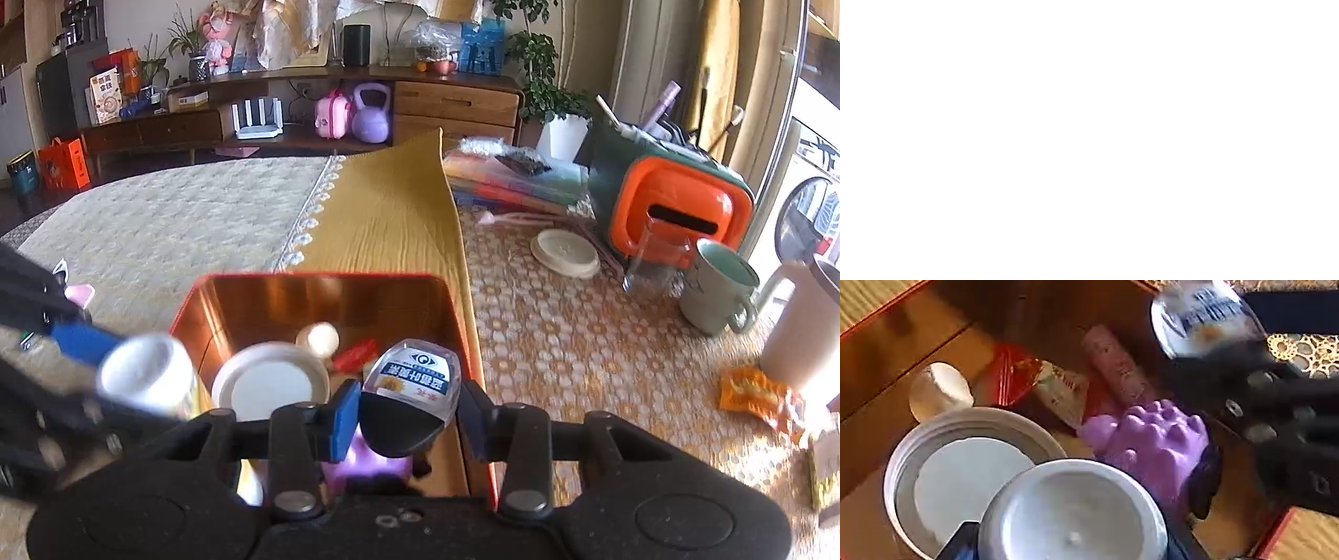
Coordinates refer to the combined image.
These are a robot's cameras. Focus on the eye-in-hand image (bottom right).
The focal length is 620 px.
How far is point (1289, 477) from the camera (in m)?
0.143
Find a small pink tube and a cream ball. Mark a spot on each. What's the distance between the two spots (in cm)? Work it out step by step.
Small pink tube: at (1116, 358), depth ≈ 30.5 cm
Cream ball: at (941, 388), depth ≈ 26.5 cm
Offset across the image ≈ 8.0 cm
Depth offset = 30.5 - 26.5 = 4.0 cm
Straight-line distance = √(offset across the image² + depth offset²) = √(8.0² + 4.0²) = 8.9 cm
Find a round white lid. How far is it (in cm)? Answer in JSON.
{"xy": [947, 473], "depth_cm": 24.6}
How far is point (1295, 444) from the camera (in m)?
0.139
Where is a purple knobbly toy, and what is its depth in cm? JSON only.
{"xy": [1149, 444], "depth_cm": 23.6}
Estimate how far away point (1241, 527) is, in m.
0.272
